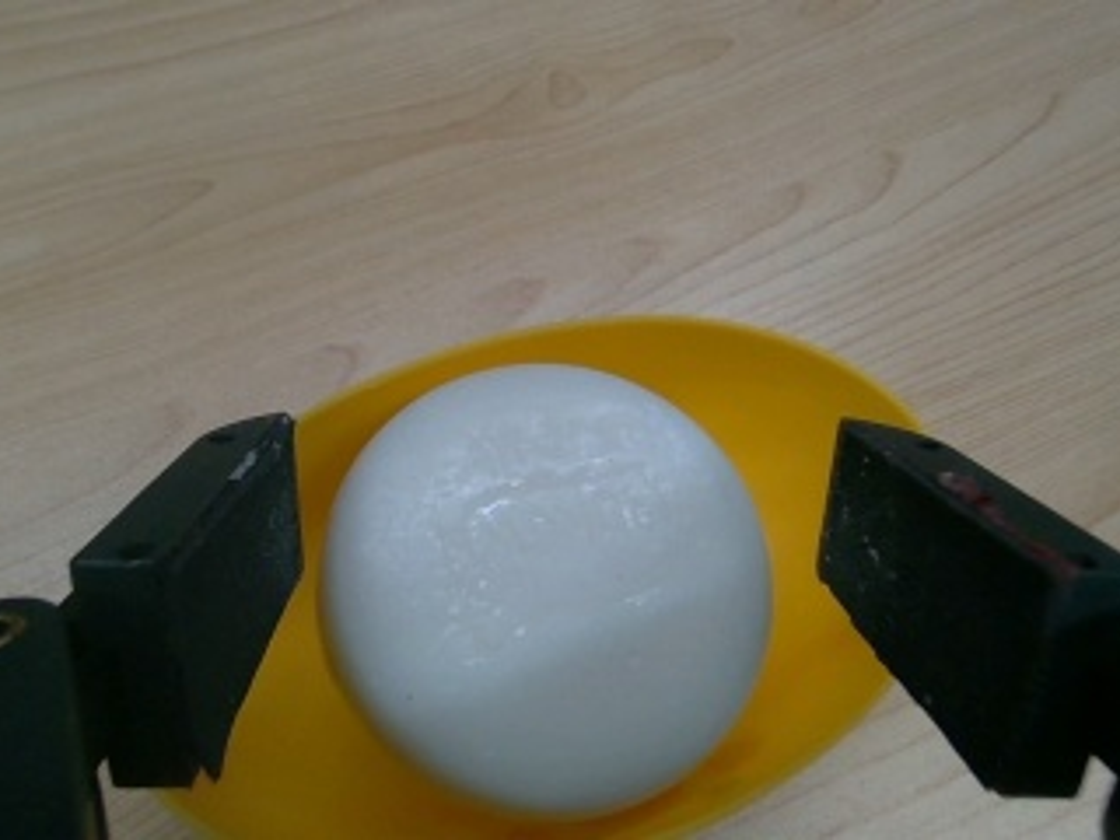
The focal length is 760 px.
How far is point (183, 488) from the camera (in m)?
0.078
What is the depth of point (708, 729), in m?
0.098
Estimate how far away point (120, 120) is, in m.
0.209
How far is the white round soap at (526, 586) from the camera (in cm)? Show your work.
Actual size ≈ 5.8 cm
Edge pixels: (328, 558), (768, 621)
Size in pixels = √((768 - 328)² + (621 - 558)²) = 444 px
Depth = focal length × actual size / size in pixels = 760 × 5.8 / 444 = 9.9 cm
